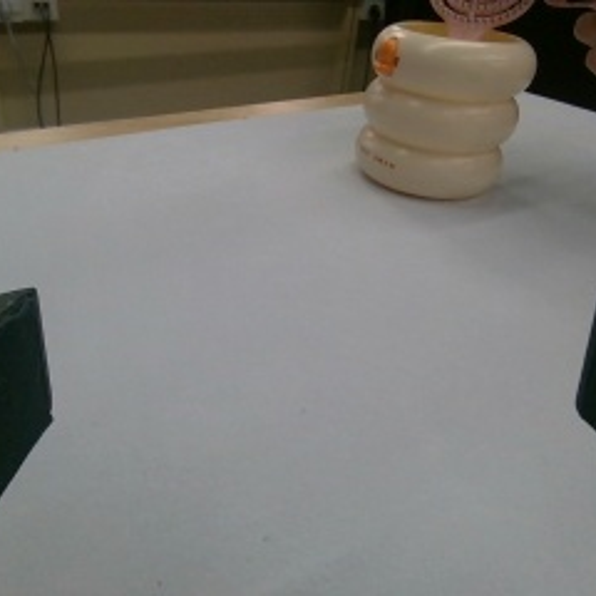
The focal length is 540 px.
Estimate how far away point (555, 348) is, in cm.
24.1
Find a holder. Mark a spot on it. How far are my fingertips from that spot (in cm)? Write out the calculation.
Where the fingertips would meet: pixel (304, 308), depth ~ 11.2 cm
Holder: pixel (443, 122), depth ~ 33.3 cm
Forward = object depth - fingertip depth = 33.3 - 11.2 = 22.1 cm
Right of the fingertips ~ 10.6 cm
Down from the fingertips ~ -11.1 cm
Distance = sqrt(forward**2 + right**2 + down**2) = sqrt(22.1**2 + 10.6**2 + (-11.1)**2) = 26.9 cm
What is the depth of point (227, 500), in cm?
16.6
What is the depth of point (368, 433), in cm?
19.2
